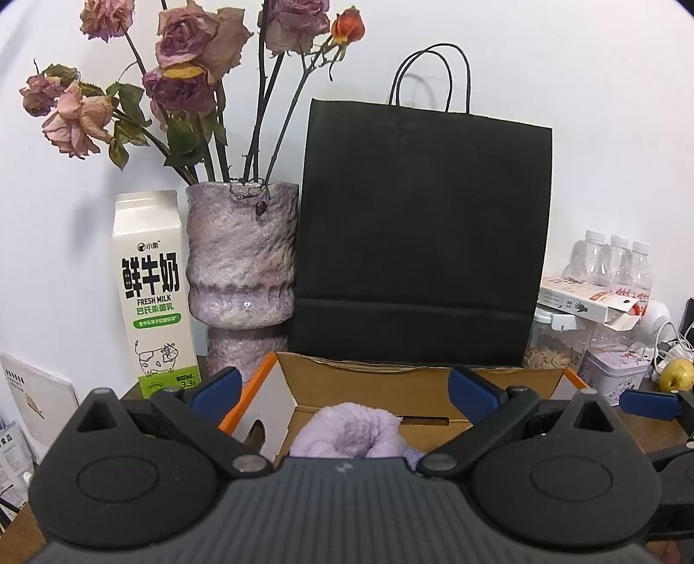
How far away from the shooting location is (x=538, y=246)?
0.928 feet

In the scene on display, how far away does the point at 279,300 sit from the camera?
328 mm

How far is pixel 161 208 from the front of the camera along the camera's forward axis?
0.28 metres

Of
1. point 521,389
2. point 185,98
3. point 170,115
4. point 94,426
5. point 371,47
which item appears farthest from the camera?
point 371,47

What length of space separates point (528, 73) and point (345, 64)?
0.867 ft

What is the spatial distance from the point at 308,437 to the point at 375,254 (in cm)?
18.9

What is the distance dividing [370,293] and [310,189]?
0.379 ft

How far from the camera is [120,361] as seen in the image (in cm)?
48.6

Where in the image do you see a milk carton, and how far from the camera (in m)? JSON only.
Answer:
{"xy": [152, 294], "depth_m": 0.276}

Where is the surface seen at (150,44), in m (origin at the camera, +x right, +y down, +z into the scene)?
(-0.314, -0.395, 0.336)

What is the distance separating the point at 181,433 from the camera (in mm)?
69

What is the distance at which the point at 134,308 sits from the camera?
0.27 meters

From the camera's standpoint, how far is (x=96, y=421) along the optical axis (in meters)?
0.07

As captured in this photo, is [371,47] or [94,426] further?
[371,47]

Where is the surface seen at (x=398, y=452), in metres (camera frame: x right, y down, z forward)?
(0.034, 0.104, 0.185)

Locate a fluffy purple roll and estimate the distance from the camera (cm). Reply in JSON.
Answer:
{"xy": [348, 431], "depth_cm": 17.8}

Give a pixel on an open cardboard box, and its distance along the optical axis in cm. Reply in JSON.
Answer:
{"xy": [368, 382], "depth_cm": 32.0}

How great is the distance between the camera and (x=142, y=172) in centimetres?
39.9

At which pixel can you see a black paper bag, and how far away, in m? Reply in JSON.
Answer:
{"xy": [417, 243], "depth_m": 0.301}

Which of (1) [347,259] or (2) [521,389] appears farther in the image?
(1) [347,259]

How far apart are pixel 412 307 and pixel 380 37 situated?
0.36 metres
